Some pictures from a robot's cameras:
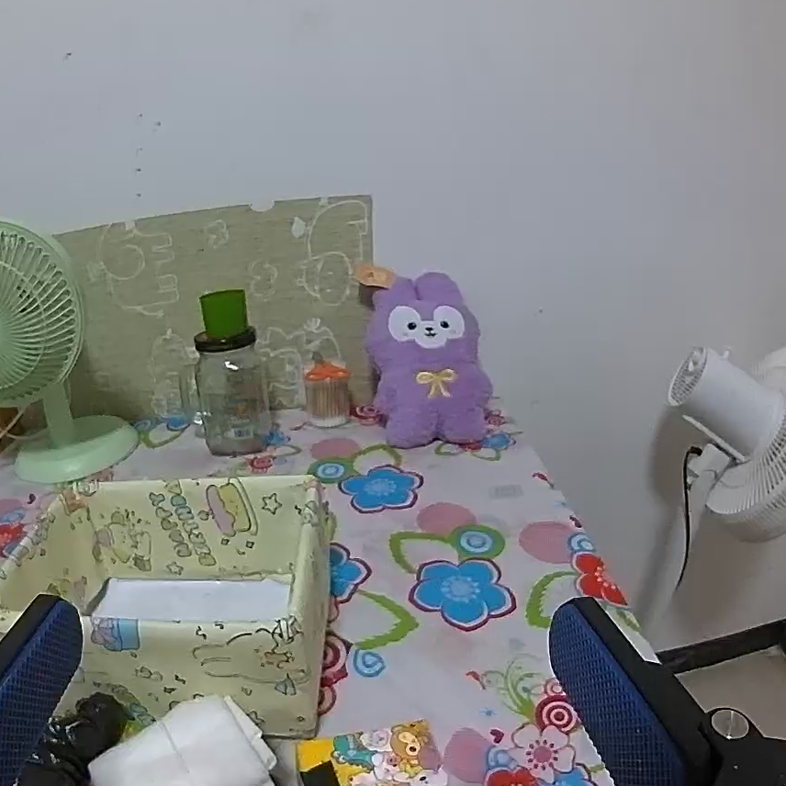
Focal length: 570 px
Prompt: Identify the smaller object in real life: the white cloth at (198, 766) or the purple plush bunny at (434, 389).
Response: white cloth

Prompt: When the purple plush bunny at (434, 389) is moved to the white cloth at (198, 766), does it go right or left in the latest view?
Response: left

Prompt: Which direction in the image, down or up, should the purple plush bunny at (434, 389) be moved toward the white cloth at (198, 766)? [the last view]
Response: down

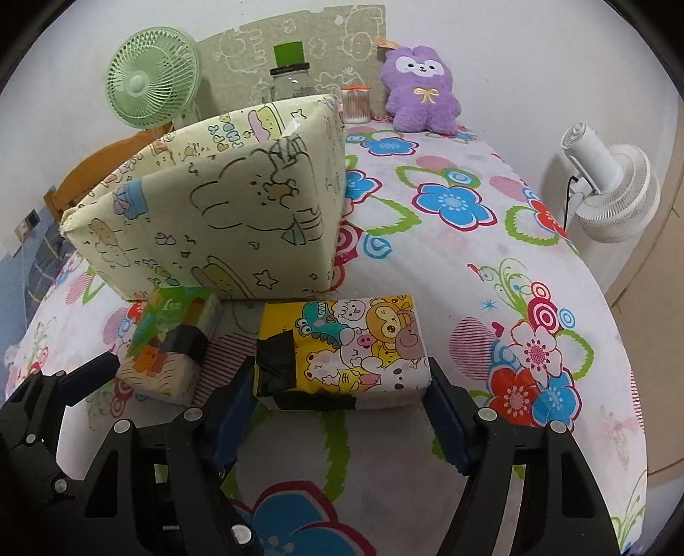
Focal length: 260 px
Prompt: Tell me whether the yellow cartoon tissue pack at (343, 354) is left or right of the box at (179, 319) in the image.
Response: right

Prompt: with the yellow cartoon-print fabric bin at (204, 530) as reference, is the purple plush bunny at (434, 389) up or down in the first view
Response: up

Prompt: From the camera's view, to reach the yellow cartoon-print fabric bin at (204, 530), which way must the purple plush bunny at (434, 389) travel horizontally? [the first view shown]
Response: left

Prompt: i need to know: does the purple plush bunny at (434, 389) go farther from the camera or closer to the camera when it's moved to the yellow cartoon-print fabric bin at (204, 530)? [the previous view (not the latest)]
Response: closer

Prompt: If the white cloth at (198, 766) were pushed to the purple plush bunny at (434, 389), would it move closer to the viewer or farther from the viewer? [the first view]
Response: farther

